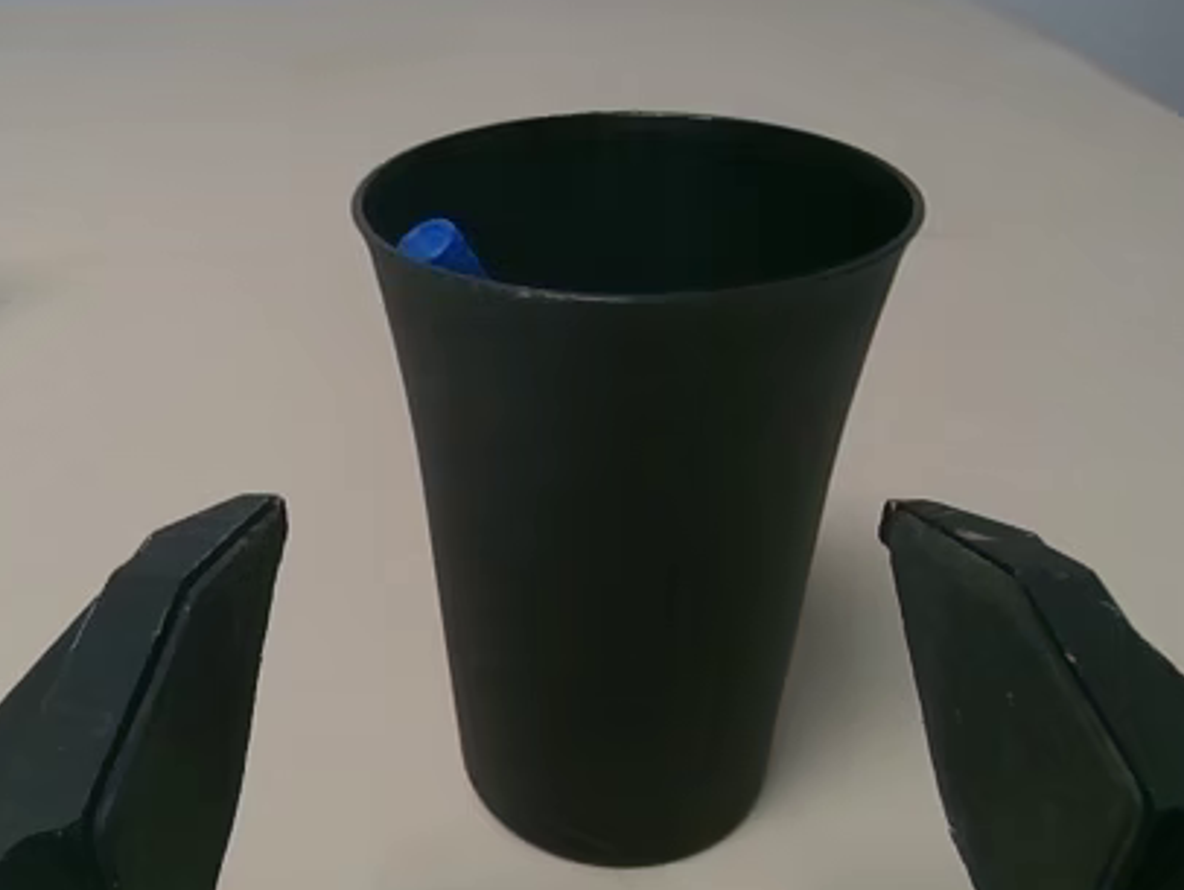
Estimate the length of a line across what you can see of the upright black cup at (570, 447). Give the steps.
True size ≈ 12.7 cm
Endpoints: (474, 787), (665, 113)
Apparent size = sqrt((665 - 474)^2 + (787 - 113)^2) = 701 px
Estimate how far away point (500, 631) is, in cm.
18.3
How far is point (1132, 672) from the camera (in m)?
0.090
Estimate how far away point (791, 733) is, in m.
0.231
